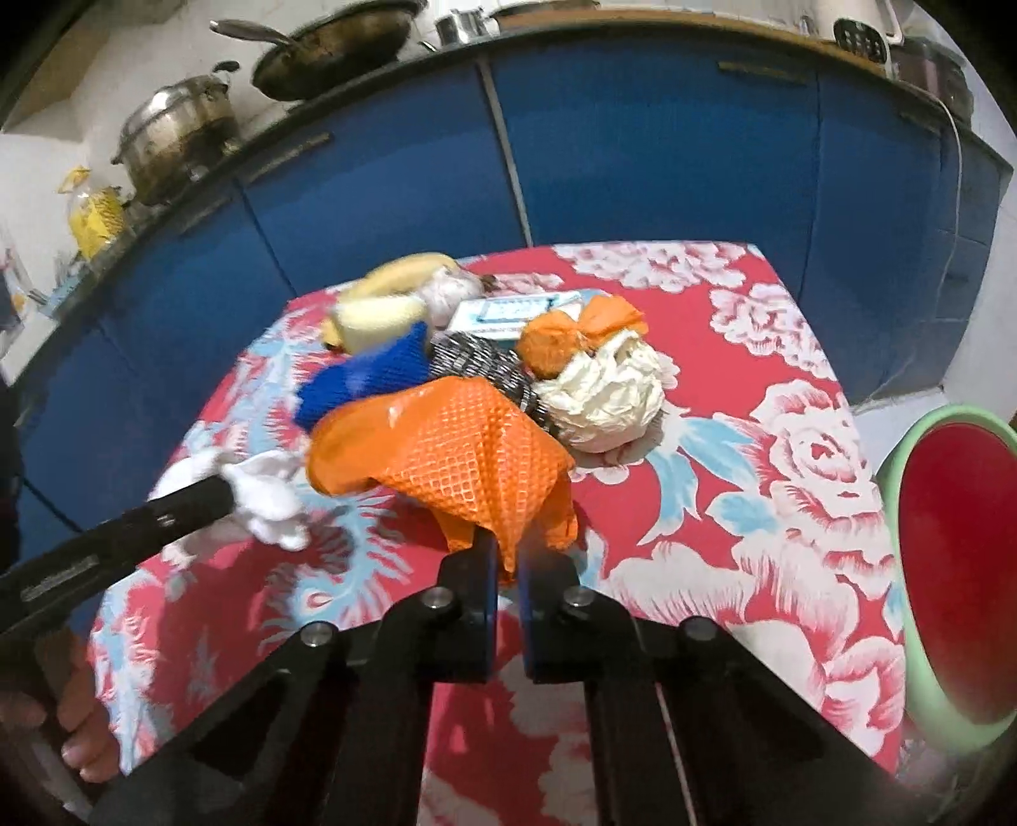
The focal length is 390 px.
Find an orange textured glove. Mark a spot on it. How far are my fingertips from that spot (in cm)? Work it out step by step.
Where the fingertips would meet: pixel (509, 528), depth: about 12.9 cm
Orange textured glove: pixel (450, 443), depth: about 12.2 cm
Forward = object depth - fingertip depth = 12.2 - 12.9 = -0.7 cm
Right of the fingertips: about -1.9 cm
Down from the fingertips: about -3.0 cm
Straight-line distance = sqrt(forward^2 + right^2 + down^2) = sqrt((-0.7)^2 + (-1.9)^2 + (-3.0)^2) = 3.6 cm
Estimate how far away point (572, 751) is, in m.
0.10
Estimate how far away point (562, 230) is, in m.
0.49
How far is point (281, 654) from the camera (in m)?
0.06
